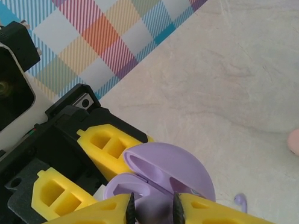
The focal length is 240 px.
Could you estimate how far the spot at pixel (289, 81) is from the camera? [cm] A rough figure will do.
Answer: 47
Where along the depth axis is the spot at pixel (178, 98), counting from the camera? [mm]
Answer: 578
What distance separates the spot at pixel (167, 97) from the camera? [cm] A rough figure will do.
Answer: 60
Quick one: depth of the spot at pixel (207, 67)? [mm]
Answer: 591
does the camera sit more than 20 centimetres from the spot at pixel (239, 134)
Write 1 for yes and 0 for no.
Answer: 1
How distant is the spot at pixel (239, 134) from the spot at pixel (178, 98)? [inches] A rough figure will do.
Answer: 7
